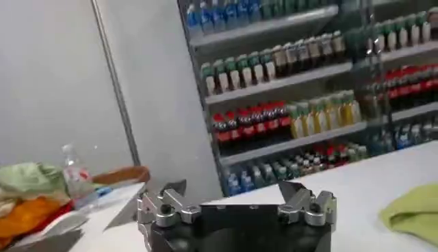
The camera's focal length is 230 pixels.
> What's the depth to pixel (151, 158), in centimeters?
around 184.8cm
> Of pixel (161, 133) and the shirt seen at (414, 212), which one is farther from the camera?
pixel (161, 133)
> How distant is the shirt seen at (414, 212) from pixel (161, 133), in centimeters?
around 168.8cm
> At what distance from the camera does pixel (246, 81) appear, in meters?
around 1.304m
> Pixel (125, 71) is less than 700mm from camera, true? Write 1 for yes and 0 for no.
0
